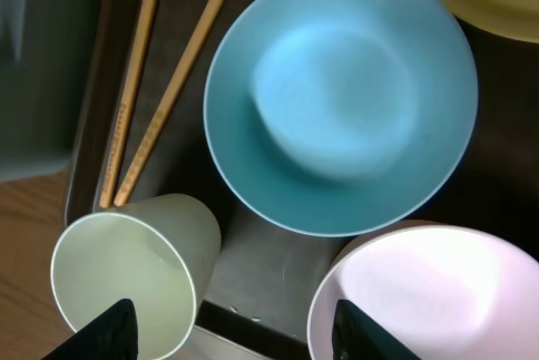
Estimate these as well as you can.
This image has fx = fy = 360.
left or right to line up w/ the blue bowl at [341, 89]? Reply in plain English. Measured against the claw, the blue bowl at [341, 89] lies right.
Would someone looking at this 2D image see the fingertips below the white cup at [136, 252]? Yes.
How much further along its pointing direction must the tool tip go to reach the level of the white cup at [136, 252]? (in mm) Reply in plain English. The fingertips would come level with the white cup at [136, 252] after a forward move of 126 mm.
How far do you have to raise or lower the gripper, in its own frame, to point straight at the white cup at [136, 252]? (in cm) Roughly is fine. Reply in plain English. The up/down move of the end effector in its own frame that lines it up with the white cup at [136, 252] is 6 cm down.
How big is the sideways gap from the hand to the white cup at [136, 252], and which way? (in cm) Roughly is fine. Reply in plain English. The lateral offset of the white cup at [136, 252] from the gripper fingertips is 6 cm to the left.
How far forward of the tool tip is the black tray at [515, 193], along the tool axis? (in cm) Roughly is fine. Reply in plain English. Along the gripper's pointing direction, the black tray at [515, 193] lies ahead of the fingertips by 11 cm.
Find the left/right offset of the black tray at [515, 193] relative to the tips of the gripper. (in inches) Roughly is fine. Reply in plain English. The left-right offset of the black tray at [515, 193] with respect to the end effector is 6 in to the right.
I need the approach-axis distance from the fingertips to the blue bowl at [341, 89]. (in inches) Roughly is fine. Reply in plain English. For the fingertips to be even with the blue bowl at [341, 89], the arm must advance 5 in.
